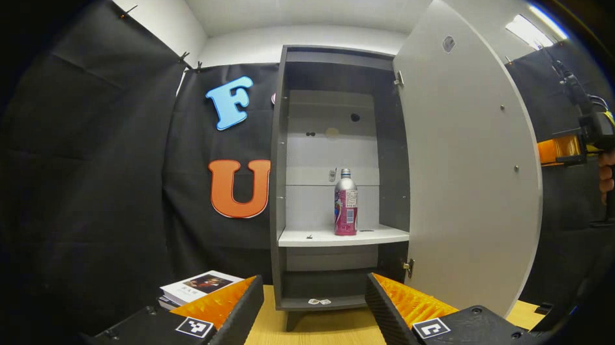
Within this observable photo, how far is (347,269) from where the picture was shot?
0.648m

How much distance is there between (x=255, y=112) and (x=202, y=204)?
1.850 feet

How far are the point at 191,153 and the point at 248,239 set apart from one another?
0.525 metres

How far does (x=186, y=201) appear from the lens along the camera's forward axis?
823mm

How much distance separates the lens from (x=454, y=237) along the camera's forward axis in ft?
0.955

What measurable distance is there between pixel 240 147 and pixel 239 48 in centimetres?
90.8

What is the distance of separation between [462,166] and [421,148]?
14.6cm

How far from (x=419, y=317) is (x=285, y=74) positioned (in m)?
0.620

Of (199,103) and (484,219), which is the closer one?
(484,219)

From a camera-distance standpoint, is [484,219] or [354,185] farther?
[354,185]

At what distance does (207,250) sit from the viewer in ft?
2.620

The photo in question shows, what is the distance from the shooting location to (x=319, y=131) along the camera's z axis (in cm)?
76.3

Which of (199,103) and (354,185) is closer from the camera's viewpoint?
(354,185)

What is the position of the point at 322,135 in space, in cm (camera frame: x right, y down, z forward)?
(5.4, -15.6, 76.1)

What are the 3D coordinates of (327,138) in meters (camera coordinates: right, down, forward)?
(0.071, -0.144, 0.759)

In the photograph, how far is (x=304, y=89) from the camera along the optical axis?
772 millimetres

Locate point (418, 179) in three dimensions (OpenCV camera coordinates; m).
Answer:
(0.259, 0.016, 0.440)

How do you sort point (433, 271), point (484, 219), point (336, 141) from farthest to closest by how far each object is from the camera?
point (336, 141) → point (433, 271) → point (484, 219)

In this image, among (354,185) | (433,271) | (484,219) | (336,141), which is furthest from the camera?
(336,141)

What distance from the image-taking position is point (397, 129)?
56.4cm

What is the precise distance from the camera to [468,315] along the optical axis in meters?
0.052

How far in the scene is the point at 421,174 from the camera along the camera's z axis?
426 mm

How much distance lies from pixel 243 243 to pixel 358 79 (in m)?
0.852
